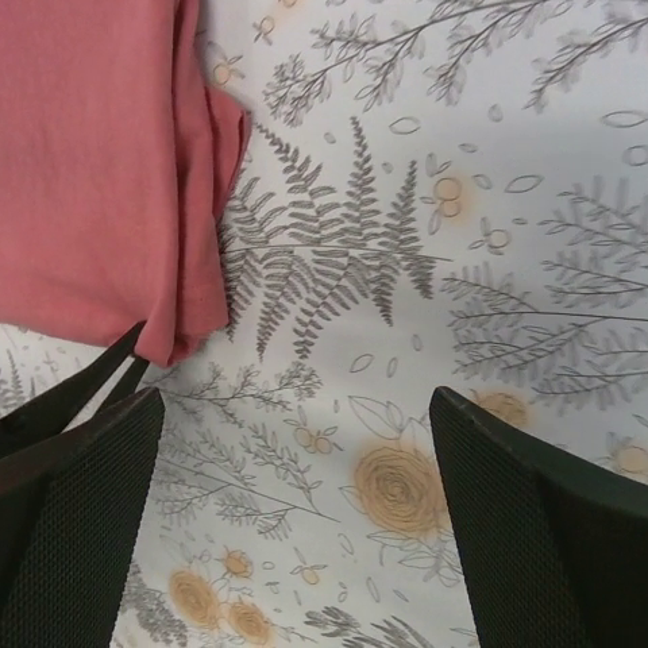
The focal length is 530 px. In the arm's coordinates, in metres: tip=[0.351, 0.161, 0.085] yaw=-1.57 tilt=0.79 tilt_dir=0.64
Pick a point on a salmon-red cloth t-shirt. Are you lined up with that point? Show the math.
Salmon-red cloth t-shirt: pixel (58, 147)
Going straight down, the gripper lands at: (391, 338)
Offset right in the image ≈ -0.154 m
Offset up in the image ≈ 0.074 m
Image right, in the arm's axes = (cos(yaw), sin(yaw)) = (cos(-1.57), sin(-1.57)) = (0.001, -1.000)
Image up, in the arm's axes = (-sin(yaw), cos(yaw)) = (1.000, 0.001)
Move = offset right * image right + offset up * image up = -0.154 * (0.001, -1.000) + 0.074 * (1.000, 0.001) = (0.074, 0.154) m
Goal = tip + move = (0.351, 0.161) + (0.074, 0.154) = (0.425, 0.315) m
Distance to move = sqrt(0.074^2 + 0.154^2) = 0.171 m
Lined up (within 0.02 m)? 0.171 >= 0.02, so no
